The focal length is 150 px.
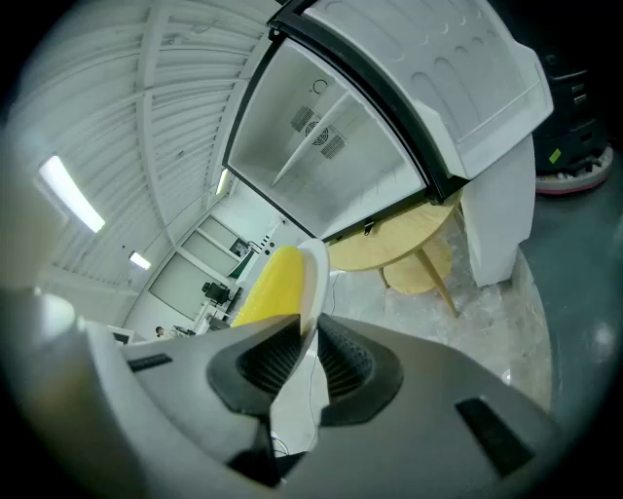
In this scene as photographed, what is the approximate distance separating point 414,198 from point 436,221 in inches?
3.22

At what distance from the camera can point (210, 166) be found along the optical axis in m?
3.103

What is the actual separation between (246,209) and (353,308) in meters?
4.932

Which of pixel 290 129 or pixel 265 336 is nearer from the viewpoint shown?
pixel 265 336

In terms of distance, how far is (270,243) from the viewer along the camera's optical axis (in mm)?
2833

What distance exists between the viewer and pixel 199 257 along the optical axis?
4322mm

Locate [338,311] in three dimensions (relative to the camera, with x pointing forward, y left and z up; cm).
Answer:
(123.7, -24.0, -56.3)

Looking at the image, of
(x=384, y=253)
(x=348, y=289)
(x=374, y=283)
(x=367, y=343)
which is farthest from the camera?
(x=348, y=289)

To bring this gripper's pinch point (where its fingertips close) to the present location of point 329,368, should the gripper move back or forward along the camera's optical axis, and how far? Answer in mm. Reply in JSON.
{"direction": "back", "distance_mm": 18}

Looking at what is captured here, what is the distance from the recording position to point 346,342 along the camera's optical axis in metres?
0.074

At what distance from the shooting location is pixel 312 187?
59.0cm

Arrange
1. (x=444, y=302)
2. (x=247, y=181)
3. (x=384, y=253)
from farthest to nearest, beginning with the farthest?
(x=444, y=302)
(x=247, y=181)
(x=384, y=253)

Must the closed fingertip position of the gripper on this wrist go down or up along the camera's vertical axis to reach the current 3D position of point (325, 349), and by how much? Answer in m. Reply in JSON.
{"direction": "down", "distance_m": 0.020}

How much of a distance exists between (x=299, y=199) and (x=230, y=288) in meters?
5.129

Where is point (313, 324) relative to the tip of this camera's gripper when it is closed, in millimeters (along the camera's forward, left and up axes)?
(3, -9, -8)

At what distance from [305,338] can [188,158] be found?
12.316 ft

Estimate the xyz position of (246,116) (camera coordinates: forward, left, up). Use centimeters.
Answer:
(27.1, 15.8, 32.3)

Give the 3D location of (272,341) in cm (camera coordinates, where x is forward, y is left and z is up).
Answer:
(7.4, 2.2, -5.3)

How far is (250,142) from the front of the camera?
0.389 metres

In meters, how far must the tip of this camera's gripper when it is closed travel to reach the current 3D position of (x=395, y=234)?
0.331

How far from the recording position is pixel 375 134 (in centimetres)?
36.8

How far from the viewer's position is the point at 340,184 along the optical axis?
21.94 inches

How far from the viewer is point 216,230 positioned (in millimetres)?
4801

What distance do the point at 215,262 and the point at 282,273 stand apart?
5.565 metres

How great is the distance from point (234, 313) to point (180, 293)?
6.327 feet

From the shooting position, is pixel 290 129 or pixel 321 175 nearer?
pixel 290 129
